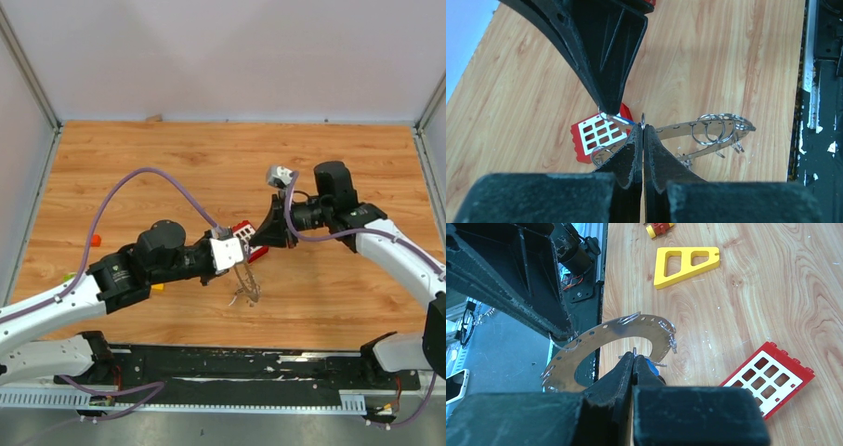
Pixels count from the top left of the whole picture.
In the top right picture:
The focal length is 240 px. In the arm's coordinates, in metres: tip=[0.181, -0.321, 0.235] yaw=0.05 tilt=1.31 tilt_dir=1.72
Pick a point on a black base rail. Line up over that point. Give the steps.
Black base rail: pixel (839, 78)
Going straight down, the gripper lands at: (694, 172)
Offset right in the picture: about 0.208 m
Offset up in the picture: about 0.121 m
Picture right, in the arm's axes = (cos(yaw), sin(yaw)) = (cos(0.05), sin(0.05)) = (0.999, 0.050)
Picture up, in the arm's axes = (-sin(yaw), cos(yaw)) = (-0.050, 0.999)
Move = offset right * picture right + offset up * picture up = 0.208 * (0.999, 0.050) + 0.121 * (-0.050, 0.999) = (0.202, 0.131) m
New position = tip + move = (0.181, -0.321) + (0.202, 0.131) = (0.383, -0.190) m
Length of the move = sqrt(0.202^2 + 0.131^2) = 0.241 m
Lined up already (within 0.02 m)? 0.241 >= 0.02, so no
